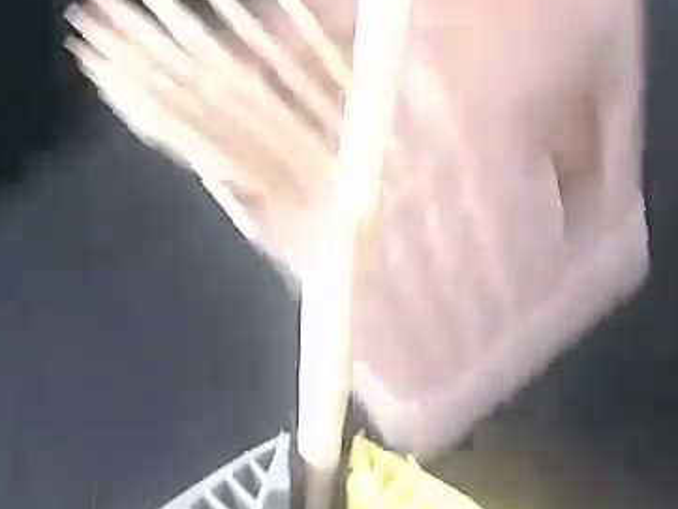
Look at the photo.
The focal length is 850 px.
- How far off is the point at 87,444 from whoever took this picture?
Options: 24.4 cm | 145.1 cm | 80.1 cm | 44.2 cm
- 44.2 cm
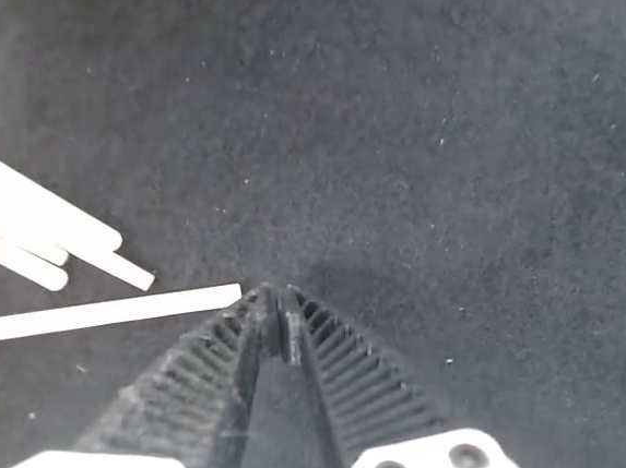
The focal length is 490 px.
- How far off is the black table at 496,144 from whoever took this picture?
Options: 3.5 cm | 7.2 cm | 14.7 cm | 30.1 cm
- 14.7 cm
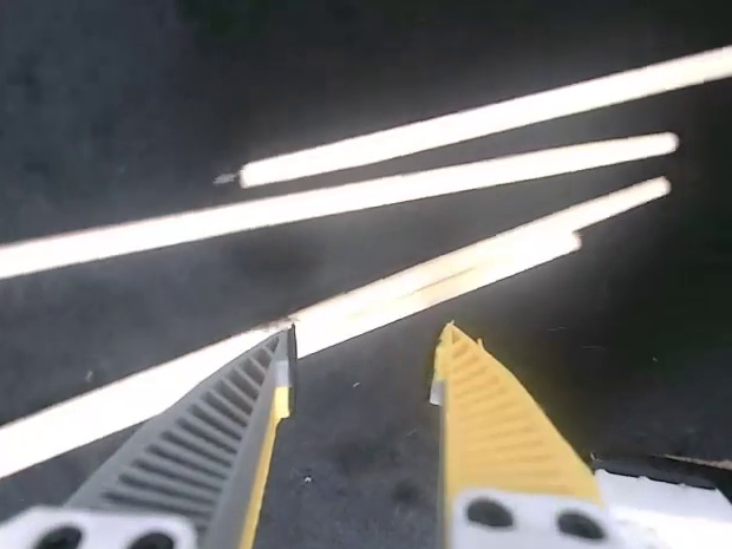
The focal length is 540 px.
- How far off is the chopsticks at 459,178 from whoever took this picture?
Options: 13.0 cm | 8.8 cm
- 13.0 cm
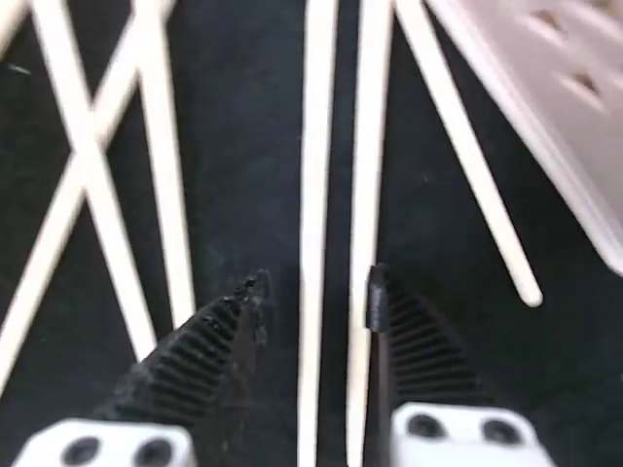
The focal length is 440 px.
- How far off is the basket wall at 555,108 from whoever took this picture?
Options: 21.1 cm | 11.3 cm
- 11.3 cm
